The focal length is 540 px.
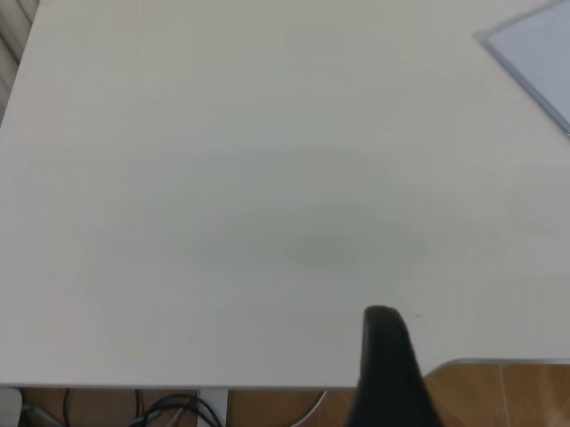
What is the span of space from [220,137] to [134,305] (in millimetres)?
188

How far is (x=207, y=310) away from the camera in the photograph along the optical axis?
0.470 meters

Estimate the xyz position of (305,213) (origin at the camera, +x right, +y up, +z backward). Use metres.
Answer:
(0.013, 0.006, -0.511)

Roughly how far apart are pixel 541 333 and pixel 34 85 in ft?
1.812

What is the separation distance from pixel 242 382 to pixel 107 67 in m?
0.373

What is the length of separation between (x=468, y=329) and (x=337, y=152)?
20.7cm

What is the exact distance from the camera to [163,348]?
0.456 metres

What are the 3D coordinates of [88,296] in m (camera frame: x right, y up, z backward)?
(-0.176, -0.067, -0.479)

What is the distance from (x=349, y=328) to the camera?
1.507 ft

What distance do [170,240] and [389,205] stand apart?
0.206 metres

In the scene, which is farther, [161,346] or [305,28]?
[305,28]

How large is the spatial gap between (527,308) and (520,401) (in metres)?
0.879

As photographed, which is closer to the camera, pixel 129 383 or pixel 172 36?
pixel 129 383

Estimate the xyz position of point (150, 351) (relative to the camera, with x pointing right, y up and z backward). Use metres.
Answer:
(-0.116, -0.110, -0.455)

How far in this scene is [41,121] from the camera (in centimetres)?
56.7

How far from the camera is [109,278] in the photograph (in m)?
0.486

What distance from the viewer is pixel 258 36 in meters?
0.612

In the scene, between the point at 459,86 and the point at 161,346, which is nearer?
the point at 161,346

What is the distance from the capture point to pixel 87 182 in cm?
53.2

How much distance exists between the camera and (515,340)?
0.452m

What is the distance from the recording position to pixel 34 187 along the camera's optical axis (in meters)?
0.531
